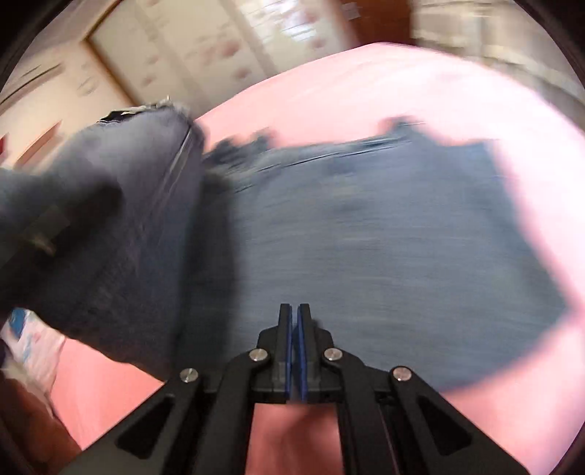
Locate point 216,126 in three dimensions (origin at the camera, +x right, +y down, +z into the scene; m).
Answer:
(-0.289, -0.474, 0.715)

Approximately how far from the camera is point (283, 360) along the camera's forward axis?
0.262ft

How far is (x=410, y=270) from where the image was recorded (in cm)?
13.4

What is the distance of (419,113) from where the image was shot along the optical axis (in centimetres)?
24.4

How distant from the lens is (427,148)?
0.617 feet

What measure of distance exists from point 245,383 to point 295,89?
2.546 feet

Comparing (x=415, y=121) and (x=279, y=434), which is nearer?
(x=279, y=434)

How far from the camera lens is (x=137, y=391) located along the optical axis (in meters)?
0.178

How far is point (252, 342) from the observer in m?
0.148

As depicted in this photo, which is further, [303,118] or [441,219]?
[303,118]

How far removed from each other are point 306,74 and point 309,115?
1.870 feet

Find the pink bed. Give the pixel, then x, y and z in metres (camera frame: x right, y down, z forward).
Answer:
(384, 91), at (0.178, -0.313, 0.329)

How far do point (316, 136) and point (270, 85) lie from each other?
843 mm

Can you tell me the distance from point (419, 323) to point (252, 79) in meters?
2.158

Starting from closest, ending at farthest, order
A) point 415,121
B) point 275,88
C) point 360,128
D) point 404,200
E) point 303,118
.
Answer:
point 404,200 → point 415,121 → point 360,128 → point 303,118 → point 275,88

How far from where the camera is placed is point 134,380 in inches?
7.46

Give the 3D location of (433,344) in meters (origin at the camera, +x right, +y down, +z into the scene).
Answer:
(0.081, 0.053, 0.103)

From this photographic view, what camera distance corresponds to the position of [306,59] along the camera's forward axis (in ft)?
4.519
